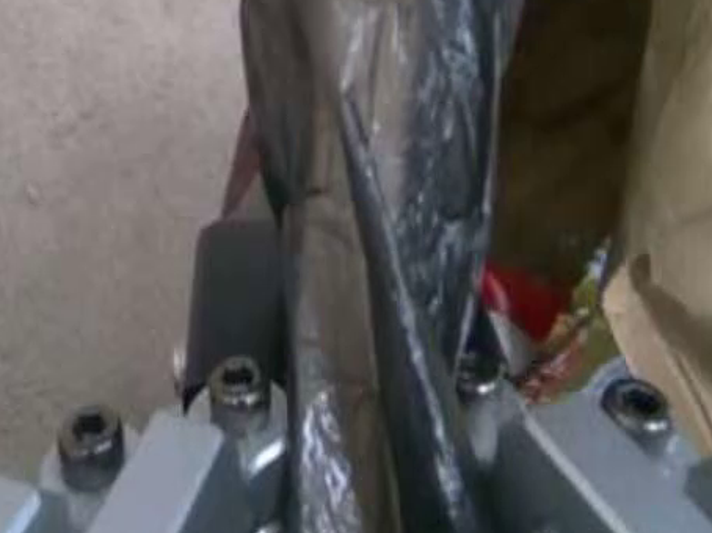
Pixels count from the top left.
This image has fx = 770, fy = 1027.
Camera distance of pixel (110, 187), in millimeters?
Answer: 395 millimeters
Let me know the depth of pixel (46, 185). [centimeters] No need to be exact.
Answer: 38 centimeters
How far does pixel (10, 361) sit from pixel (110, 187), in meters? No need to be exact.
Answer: 0.08 meters
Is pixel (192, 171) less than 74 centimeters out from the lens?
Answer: yes
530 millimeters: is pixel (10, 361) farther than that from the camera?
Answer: no
